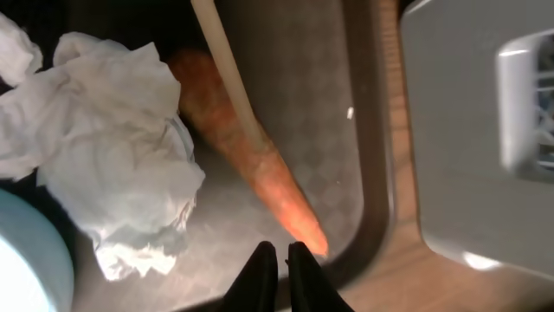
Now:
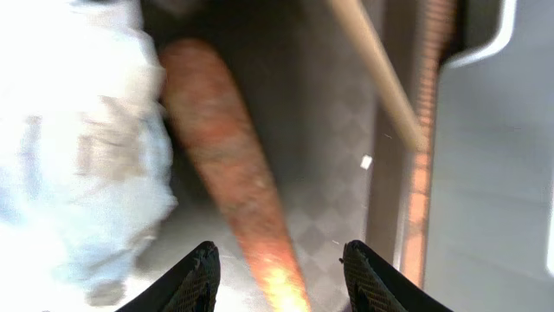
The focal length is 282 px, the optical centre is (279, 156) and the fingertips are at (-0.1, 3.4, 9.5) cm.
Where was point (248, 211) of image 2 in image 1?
[261, 170]
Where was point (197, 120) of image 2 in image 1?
[206, 111]
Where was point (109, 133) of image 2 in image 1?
[147, 135]
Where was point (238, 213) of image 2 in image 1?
[254, 174]
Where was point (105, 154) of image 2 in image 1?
[147, 150]
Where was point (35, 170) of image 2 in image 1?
[103, 173]
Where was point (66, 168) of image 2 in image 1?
[123, 167]
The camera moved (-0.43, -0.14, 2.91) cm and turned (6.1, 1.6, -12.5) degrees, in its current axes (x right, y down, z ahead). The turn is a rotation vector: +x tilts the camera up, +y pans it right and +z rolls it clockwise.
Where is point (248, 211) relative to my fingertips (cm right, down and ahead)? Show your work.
Same point in image 1: (261, 170)
Lens distortion: small
Without the rotation = (261, 170) rotated by (-6.1, -1.6, 12.5) degrees = (247, 195)
Shift in y = 195 − 211 = -16 px
Pixels from centre = 195 − 156 = 39 px
Depth = (focal length × move down − pixels from centre × move ahead) ÷ shift = (282 × (-0.14) − 39 × 2.91) ÷ (-16) = (-39.48 − 113.49) ÷ (-16) = -152.97 ÷ (-16) = 9.6 cm
Right of the camera = (x − centre x) × depth ÷ focal length = (248 − 279) × 9.6 ÷ 282 = -1.1 cm
Down from the camera = (y − centre y) × depth ÷ focal length = (211 − 156) × 9.6 ÷ 282 = 1.9 cm
Offset = (right, down, depth) − fingertips = (-1.1, 1.9, 9.6) − (-0.1, 3.4, 9.5) = (-1.0, -1.5, 0.1) cm
Would the fingertips close on that exact spot? maybe
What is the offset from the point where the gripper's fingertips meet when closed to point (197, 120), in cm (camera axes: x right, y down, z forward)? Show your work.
Same point in image 1: (206, 111)
Lens distortion: small
Without the rotation = (206, 111) rotated by (-6.1, -1.6, 12.5) degrees = (207, 126)
Shift in x = 207 − 197 = 10 px
Pixels from centre = 207 − 279 = -72 px
Depth = (focal length × move right − pixels from centre × move ahead) ÷ shift = (282 × (-0.43) − (-72) × 2.91) ÷ 10 = (-121.26 − (-209.52)) ÷ 10 = 88.26 ÷ 10 = 8.8 cm
Right of the camera = (x − centre x) × depth ÷ focal length = (197 − 279) × 8.8 ÷ 282 = -2.6 cm
Down from the camera = (y − centre y) × depth ÷ focal length = (120 − 156) × 8.8 ÷ 282 = -1.1 cm
Offset = (right, down, depth) − fingertips = (-2.6, -1.1, 8.8) − (-0.1, 3.4, 9.5) = (-2.5, -4.5, -0.7) cm
Would the fingertips close on that exact spot? no
